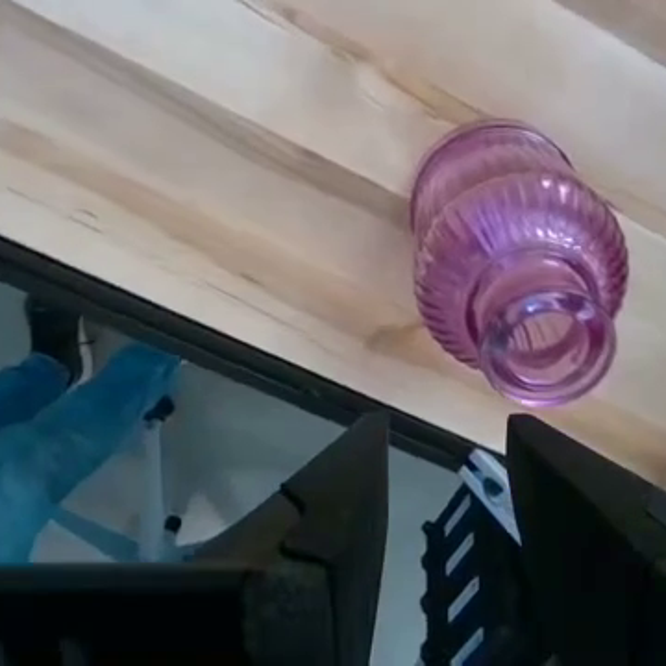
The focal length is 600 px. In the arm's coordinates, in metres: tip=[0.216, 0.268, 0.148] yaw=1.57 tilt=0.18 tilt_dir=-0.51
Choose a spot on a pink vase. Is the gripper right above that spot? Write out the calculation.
Pink vase: at (518, 237)
Going straight down, the gripper lands at: (459, 305)
Gap right in the image ~ 0.014 m
Gap up in the image ~ 0.016 m
Image right, in the arm's axes = (cos(yaw), sin(yaw)) = (cos(1.57), sin(1.57)) = (0.001, 1.000)
Image up, in the arm's axes = (-sin(yaw), cos(yaw)) = (-1.000, 0.001)
Move = gap right * image right + gap up * image up = 0.014 * (0.001, 1.000) + 0.016 * (-1.000, 0.001) = (-0.016, 0.014) m
Target = tip + move = (0.216, 0.268) + (-0.016, 0.014) = (0.200, 0.282) m
Length of the move = sqrt((-0.016)**2 + 0.014**2) = 0.021 m
Lined up (within 0.02 m)? 0.021 >= 0.02, so no
